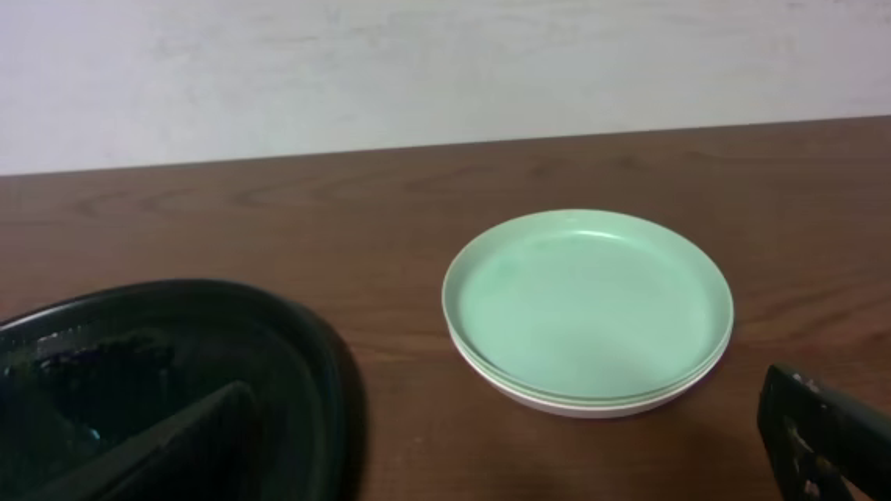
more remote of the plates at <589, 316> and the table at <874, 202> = The table.
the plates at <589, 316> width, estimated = 18.0 centimetres.
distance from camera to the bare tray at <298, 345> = 33.7 centimetres.
